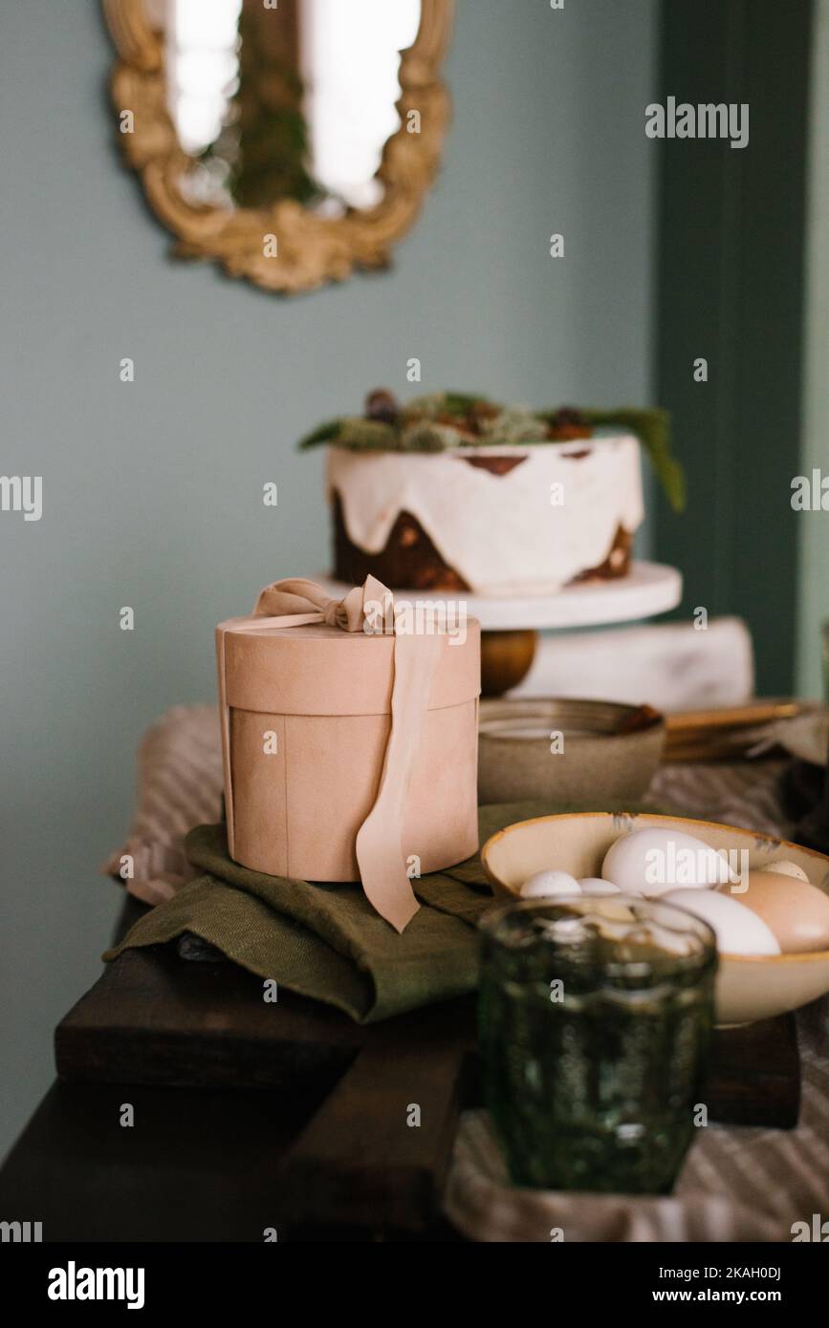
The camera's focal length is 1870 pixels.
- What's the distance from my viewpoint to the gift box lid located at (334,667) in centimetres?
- 86.8 centimeters from the camera.
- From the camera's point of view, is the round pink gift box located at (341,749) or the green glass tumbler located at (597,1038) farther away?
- The round pink gift box, it's more distant.
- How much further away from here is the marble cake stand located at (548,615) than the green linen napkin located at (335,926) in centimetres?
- 34.6 centimeters.
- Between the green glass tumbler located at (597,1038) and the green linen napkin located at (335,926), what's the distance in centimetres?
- 19.1 centimeters
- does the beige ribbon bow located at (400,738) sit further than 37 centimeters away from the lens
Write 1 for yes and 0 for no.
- 1
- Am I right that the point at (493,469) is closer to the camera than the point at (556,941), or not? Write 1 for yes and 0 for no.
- 0
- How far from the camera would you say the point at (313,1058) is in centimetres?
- About 79.6 centimeters.
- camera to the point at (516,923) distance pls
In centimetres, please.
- Looks like 71.4 centimeters.
